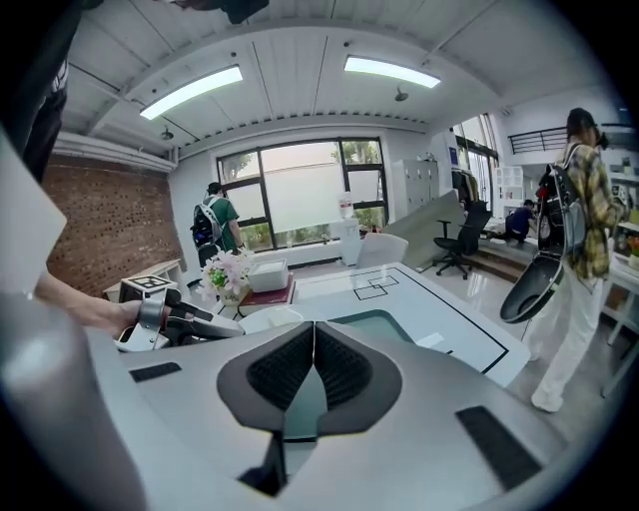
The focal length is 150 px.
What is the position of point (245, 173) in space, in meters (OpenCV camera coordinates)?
(-1.508, -1.637, 2.805)

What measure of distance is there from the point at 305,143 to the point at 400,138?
2096mm

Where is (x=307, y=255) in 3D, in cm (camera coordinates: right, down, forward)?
(-19.4, 10.7, 301.2)

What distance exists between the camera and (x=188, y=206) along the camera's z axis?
8.428 feet

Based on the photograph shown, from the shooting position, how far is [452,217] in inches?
90.57

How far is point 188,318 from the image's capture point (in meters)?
0.151

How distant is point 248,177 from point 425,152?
403.6 centimetres

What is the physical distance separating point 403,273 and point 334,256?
2496 millimetres

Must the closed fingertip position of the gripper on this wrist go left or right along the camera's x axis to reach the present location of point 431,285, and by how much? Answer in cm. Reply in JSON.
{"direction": "right", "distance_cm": 39.3}

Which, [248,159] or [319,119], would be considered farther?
[248,159]

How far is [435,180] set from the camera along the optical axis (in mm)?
2422

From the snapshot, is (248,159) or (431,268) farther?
(248,159)

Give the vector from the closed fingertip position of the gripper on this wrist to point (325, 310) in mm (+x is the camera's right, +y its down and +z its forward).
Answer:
(34, 123, 315)

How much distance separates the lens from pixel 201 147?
87.94 inches

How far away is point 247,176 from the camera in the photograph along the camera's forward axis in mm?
2827

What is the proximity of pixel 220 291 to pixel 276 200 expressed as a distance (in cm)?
287.7

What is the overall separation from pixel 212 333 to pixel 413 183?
329.0 centimetres

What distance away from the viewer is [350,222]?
2497mm

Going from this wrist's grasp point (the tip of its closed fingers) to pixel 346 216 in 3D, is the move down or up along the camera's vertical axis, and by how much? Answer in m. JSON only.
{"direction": "up", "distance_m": 0.656}

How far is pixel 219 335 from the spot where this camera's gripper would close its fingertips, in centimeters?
14.9

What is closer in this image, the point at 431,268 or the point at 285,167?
the point at 431,268

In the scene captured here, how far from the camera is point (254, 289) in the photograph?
0.476m

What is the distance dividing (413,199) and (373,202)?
903 millimetres

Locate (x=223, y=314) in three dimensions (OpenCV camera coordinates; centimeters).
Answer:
(-31.9, 22.0, 44.4)

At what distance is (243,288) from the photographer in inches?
19.51
